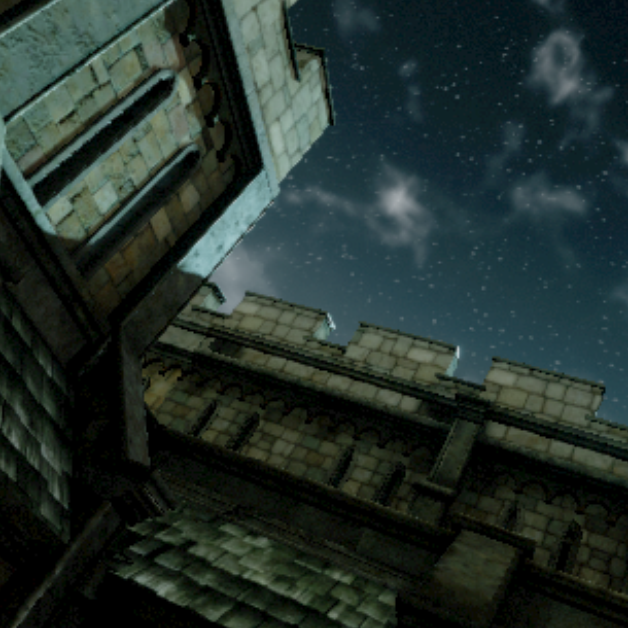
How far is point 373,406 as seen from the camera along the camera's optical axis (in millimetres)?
12713

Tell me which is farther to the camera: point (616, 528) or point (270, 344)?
point (270, 344)

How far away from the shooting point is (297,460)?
12.4 meters

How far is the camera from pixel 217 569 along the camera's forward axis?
264 inches

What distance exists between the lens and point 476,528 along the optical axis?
7229 millimetres

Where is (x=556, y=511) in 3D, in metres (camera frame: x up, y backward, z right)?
(-3.41, -10.77, 4.18)

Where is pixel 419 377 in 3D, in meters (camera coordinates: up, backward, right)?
(-1.32, -13.07, 2.13)

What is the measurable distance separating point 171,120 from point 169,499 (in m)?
4.57

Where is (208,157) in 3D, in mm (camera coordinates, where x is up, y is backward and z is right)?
(2034, -9199, -1374)

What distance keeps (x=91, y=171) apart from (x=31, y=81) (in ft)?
4.15

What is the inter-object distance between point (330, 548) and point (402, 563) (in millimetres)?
863

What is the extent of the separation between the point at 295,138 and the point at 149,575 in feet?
22.6

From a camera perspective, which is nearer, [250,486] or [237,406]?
[250,486]

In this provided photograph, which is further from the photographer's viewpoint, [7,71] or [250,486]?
[250,486]

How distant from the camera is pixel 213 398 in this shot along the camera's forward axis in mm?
13917

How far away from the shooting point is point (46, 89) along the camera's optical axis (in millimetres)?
6513

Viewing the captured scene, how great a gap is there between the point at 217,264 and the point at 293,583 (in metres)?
4.58

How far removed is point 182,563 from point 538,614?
387cm

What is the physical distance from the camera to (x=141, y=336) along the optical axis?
8.35m

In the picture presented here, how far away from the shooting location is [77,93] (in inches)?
282

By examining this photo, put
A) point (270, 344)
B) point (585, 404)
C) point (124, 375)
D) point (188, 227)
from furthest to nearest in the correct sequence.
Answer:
point (270, 344)
point (585, 404)
point (188, 227)
point (124, 375)

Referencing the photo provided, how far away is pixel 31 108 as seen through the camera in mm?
6732

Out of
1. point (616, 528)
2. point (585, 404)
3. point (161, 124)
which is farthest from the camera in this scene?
point (585, 404)
